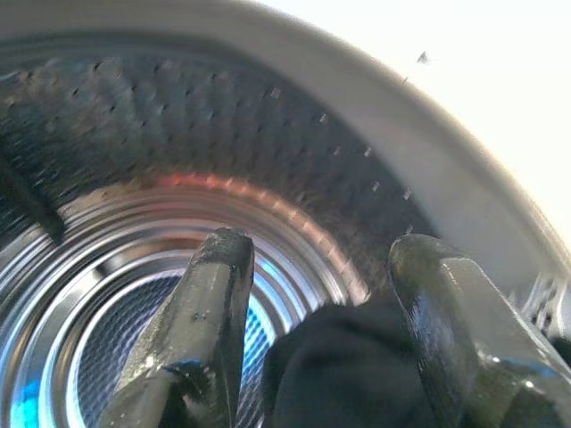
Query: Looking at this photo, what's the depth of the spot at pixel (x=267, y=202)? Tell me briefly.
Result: Depth: 577 mm.
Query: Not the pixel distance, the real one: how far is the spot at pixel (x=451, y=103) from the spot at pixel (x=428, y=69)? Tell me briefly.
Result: It comes to 25 mm.
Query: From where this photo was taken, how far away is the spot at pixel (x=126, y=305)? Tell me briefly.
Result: Its depth is about 566 mm.
